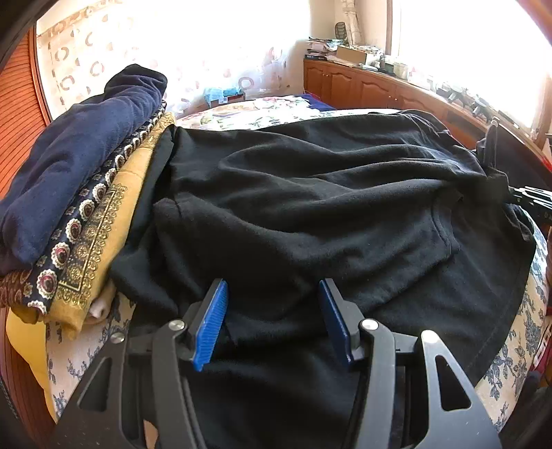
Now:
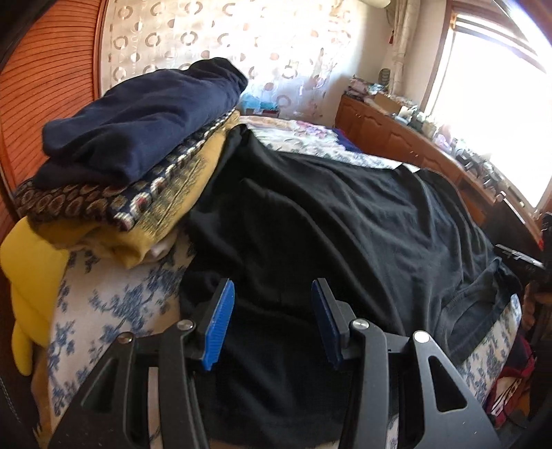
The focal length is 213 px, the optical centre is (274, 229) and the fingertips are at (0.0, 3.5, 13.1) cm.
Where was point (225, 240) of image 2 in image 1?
[158, 279]
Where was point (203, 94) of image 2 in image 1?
[96, 119]
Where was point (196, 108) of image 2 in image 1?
[84, 142]
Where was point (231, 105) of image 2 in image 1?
[146, 111]
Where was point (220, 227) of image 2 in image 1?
[150, 265]
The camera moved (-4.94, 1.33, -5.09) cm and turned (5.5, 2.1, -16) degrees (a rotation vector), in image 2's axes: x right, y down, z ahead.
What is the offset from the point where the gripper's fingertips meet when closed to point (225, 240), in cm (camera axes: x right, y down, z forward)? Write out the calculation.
In image 1: (158, 279)
Lens distortion: too large to triangulate
Estimated depth ≈ 15.6 cm
Right of the camera = (x - centre x) × depth / focal length = (225 - 274) × 15.6 / 213 = -3.6 cm
Down from the camera = (y - centre y) × depth / focal length = (240 - 229) × 15.6 / 213 = 0.8 cm
From the fingertips = (right, down, depth) - fingertips = (-3.6, 0.8, 15.6) - (0.0, 3.5, 13.1) = (-3.6, -2.7, 2.5) cm
Between the fingers? no
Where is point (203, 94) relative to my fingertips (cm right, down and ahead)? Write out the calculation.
In image 1: (96, 119)
Lens distortion: too large to triangulate
Estimated depth ≈ 15.9 cm
Right of the camera ≈ -6.5 cm
Down from the camera ≈ -12.5 cm
From the fingertips = (right, down, depth) - fingertips = (-6.5, -12.5, 15.9) - (0.0, 3.5, 13.1) = (-6.5, -16.0, 2.8) cm
Between the fingers? no
